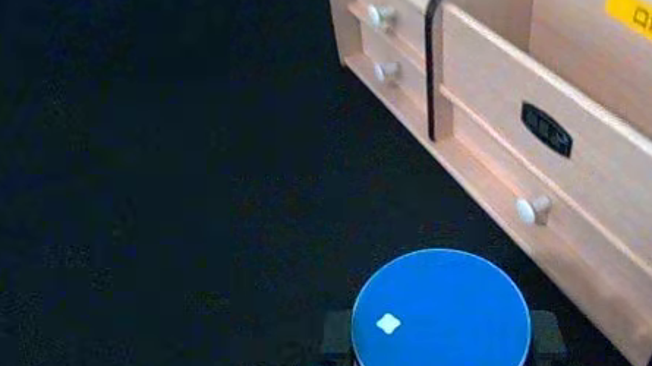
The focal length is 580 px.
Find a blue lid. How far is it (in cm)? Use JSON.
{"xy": [441, 322], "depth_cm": 15.0}
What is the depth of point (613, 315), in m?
0.24
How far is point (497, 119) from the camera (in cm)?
26.4
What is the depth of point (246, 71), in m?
0.40
